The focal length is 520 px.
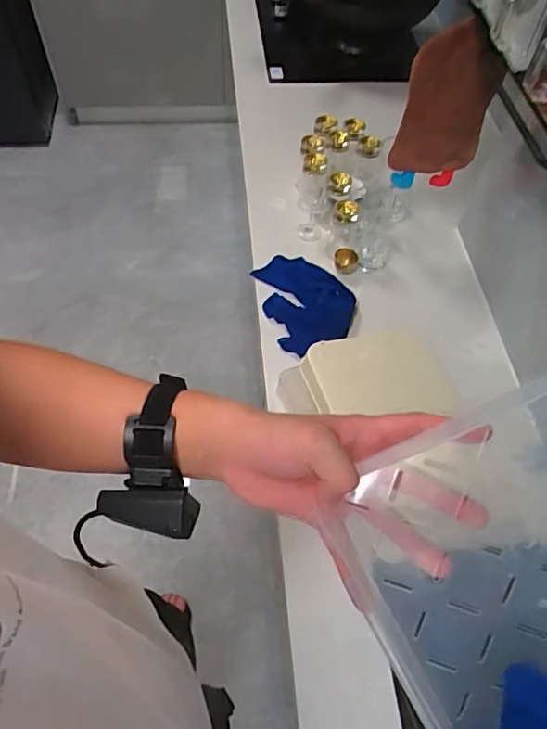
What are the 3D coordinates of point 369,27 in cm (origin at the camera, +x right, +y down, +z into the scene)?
(22.8, -79.9, 122.6)

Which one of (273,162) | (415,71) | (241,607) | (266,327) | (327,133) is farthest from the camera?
(273,162)

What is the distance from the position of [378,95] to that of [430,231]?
474mm

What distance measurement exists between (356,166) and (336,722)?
2.954 ft

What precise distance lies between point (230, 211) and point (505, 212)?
123.2 cm

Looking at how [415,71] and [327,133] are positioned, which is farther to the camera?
[327,133]

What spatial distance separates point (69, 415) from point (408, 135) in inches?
26.23

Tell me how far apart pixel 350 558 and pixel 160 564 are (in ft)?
3.828

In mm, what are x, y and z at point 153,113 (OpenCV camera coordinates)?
(-502, -1049, 2164)

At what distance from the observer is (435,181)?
2.838ft

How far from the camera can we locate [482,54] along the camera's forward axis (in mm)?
668

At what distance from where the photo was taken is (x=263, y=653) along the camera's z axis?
1.270 m

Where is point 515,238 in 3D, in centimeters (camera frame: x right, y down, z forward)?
(41.0, -21.2, 87.4)

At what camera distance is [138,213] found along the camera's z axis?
6.278ft

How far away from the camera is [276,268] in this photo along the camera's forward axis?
91.4 cm

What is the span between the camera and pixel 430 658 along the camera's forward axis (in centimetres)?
37.9

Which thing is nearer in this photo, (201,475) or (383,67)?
(201,475)

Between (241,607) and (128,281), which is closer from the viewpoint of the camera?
(241,607)

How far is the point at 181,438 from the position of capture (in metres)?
0.371

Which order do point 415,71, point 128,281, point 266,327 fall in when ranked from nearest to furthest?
point 415,71
point 266,327
point 128,281

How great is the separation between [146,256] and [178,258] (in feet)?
0.413

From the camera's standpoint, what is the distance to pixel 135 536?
1.444m

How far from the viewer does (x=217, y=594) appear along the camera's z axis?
4.438 ft
